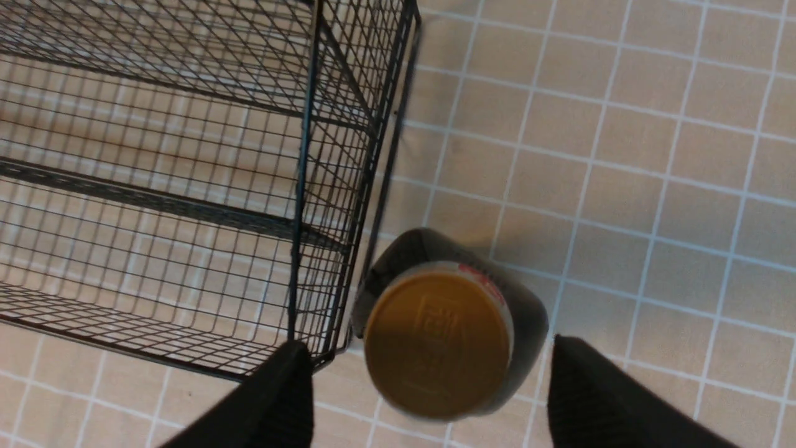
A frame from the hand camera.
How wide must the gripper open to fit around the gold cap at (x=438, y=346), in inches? 1.3 inches
